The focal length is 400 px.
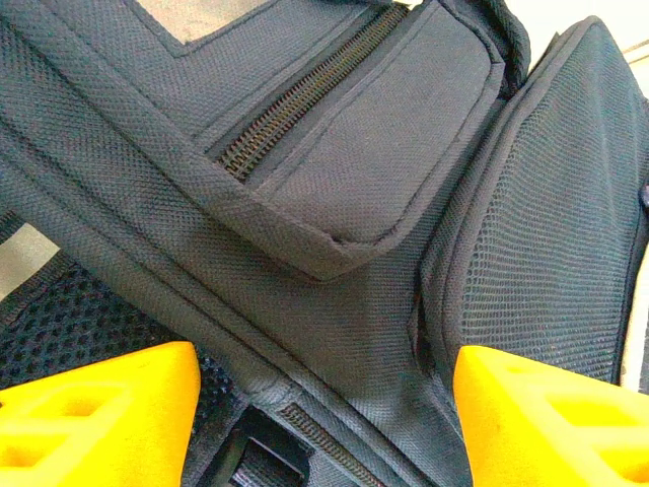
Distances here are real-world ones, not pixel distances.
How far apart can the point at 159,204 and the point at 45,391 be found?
4.0 cm

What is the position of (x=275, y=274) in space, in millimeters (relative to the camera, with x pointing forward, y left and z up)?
(96, 12, -8)

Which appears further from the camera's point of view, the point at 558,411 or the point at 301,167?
the point at 301,167

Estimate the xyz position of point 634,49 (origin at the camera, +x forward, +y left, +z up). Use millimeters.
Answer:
(592, -468, 289)

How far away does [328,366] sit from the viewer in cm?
10.1

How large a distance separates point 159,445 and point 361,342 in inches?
2.12

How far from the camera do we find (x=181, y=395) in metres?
0.085

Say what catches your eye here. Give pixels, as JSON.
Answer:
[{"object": "bag", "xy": [334, 203]}]

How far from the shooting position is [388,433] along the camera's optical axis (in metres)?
0.111

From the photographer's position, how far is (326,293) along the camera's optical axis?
0.103 m

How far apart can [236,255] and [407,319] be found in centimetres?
5.7

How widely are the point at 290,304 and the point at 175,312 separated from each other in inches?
1.04

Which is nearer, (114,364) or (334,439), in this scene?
(114,364)

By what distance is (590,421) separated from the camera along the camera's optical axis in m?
0.069

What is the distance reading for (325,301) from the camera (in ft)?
0.337

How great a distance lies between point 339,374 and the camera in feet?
0.335

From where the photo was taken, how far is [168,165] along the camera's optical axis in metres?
0.083
